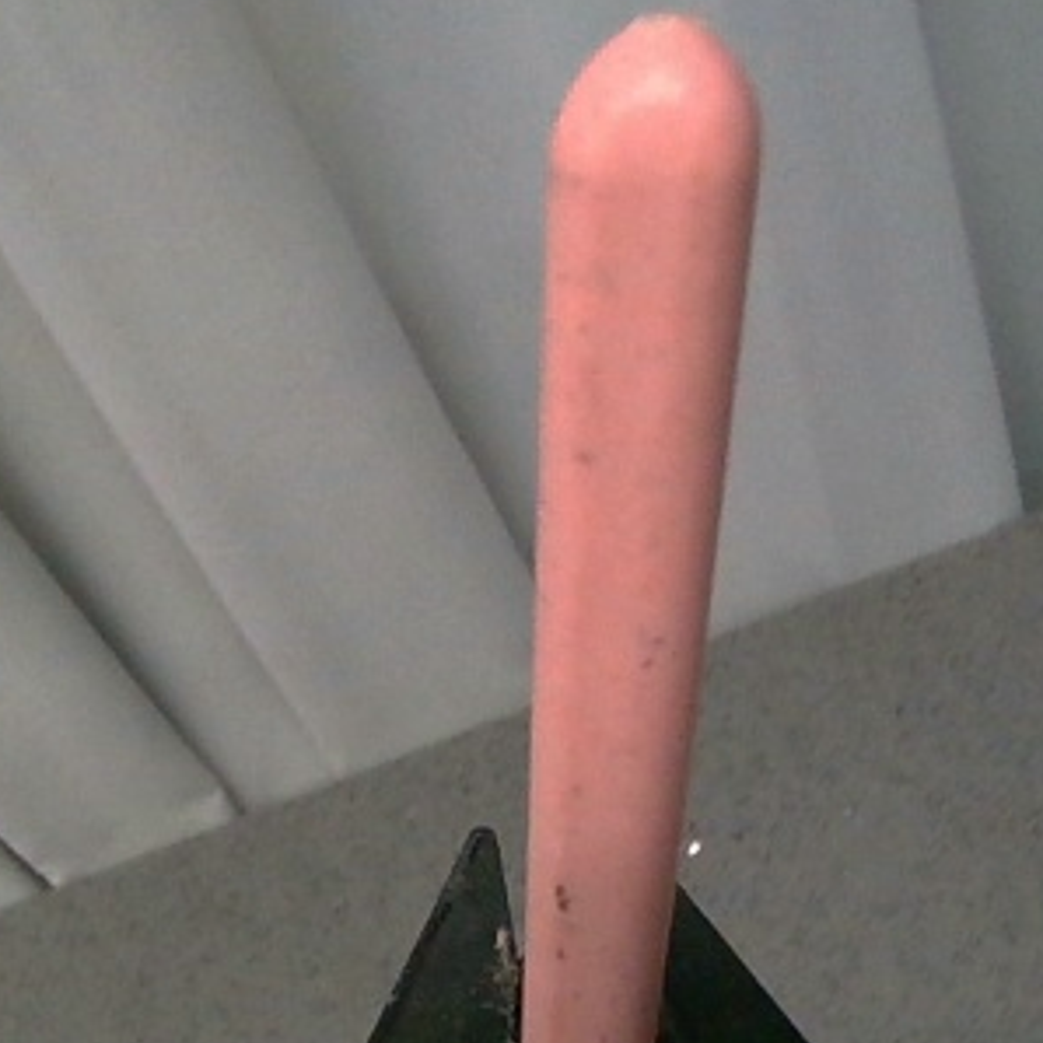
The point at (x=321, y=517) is 0.12 m above the table.
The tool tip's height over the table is 0.29 m.
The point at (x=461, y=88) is 0.22 m above the table.
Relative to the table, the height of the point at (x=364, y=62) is 0.23 m.
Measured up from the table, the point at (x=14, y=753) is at 0.08 m.
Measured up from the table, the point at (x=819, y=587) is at 0.00 m.
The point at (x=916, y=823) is 0.00 m above the table.
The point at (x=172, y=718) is 0.05 m above the table.
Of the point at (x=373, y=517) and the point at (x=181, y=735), the point at (x=181, y=735) is lower.
